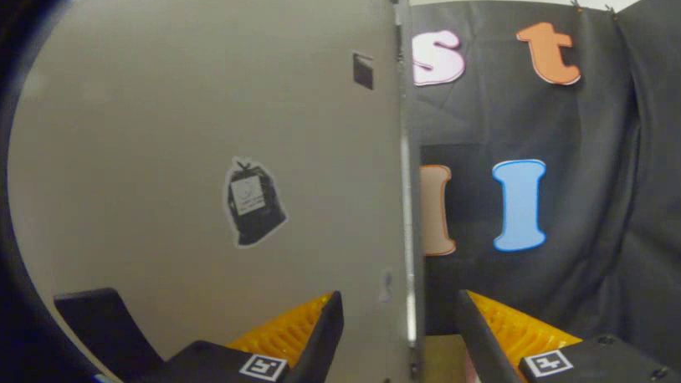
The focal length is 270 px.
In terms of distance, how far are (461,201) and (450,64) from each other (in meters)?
0.485

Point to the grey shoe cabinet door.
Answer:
(215, 125)

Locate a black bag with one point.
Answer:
[253,202]

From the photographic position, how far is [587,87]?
50.7 centimetres

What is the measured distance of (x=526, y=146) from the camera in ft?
2.056

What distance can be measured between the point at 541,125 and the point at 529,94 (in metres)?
0.114

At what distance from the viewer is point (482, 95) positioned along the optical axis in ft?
2.206

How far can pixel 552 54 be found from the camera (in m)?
0.549

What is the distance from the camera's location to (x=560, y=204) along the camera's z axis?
0.592m

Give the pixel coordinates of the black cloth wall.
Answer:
(658,209)

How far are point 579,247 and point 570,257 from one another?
0.048m

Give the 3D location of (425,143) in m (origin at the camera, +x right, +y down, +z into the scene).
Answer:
(0.242, -0.162, 0.757)

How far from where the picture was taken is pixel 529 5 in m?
0.549

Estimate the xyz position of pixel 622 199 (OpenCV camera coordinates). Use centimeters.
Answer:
(82.5, 3.5, 48.9)

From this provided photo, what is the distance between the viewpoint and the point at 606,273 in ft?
1.774

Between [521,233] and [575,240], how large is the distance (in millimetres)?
184

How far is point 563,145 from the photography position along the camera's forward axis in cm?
57.7

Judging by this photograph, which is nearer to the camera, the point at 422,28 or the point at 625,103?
the point at 625,103

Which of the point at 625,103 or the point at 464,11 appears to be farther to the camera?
the point at 464,11
